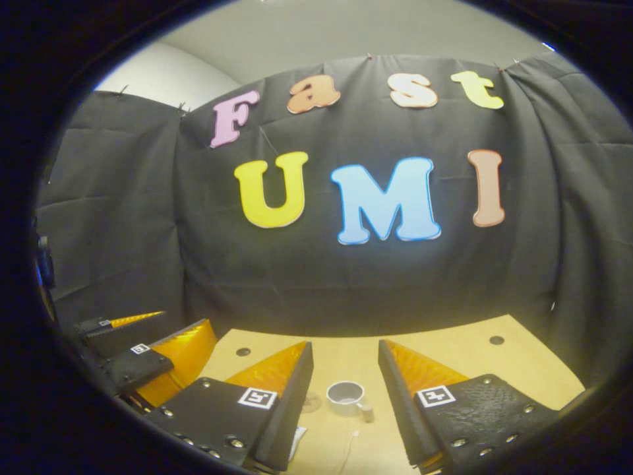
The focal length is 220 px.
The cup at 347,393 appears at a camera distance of 340 millimetres.
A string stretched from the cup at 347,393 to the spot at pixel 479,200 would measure 758 millimetres.
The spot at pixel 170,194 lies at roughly 1014 millimetres from the camera.
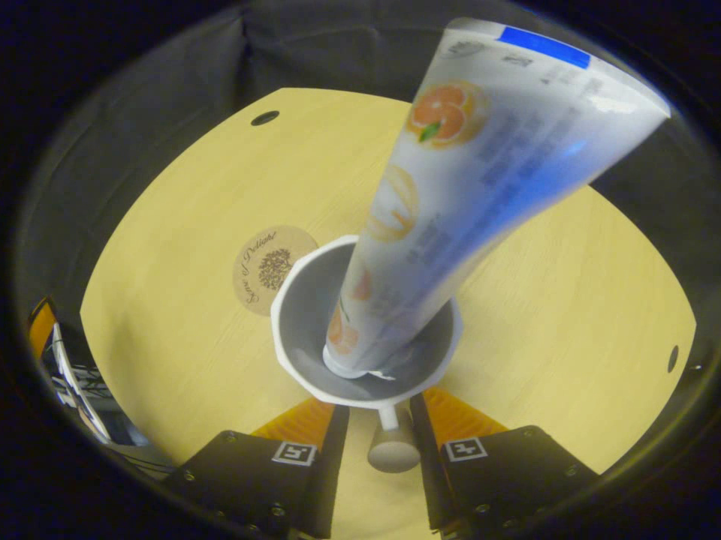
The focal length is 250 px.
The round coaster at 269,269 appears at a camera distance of 224 millimetres.
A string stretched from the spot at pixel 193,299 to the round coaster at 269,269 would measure 112 millimetres.
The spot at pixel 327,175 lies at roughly 255 millimetres from the camera.
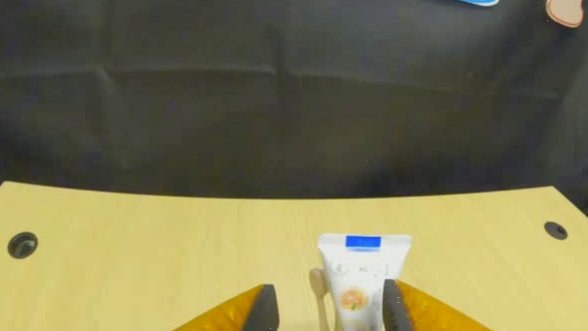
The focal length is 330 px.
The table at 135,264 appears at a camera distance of 340 millimetres.
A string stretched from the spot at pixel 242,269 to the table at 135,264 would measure 135 millimetres.
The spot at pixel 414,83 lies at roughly 547 millimetres from the camera.
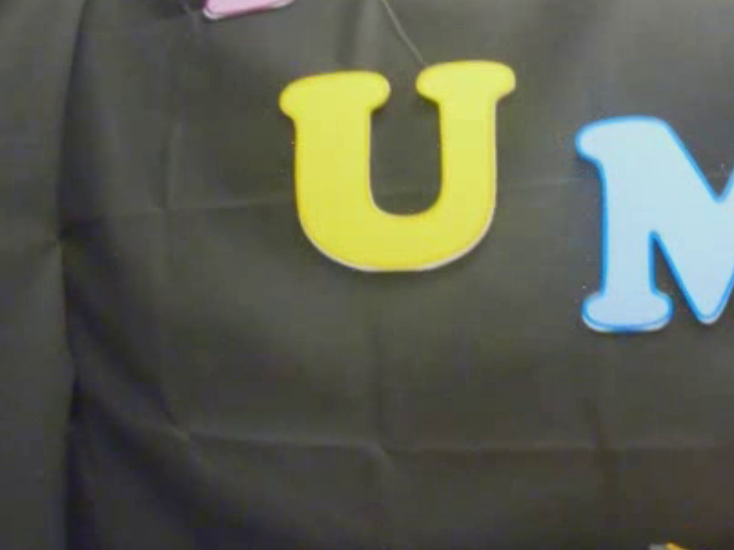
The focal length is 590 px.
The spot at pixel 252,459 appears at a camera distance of 928 millimetres.
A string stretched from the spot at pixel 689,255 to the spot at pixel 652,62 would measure 357 millimetres.
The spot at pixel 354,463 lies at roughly 881 millimetres from the camera.
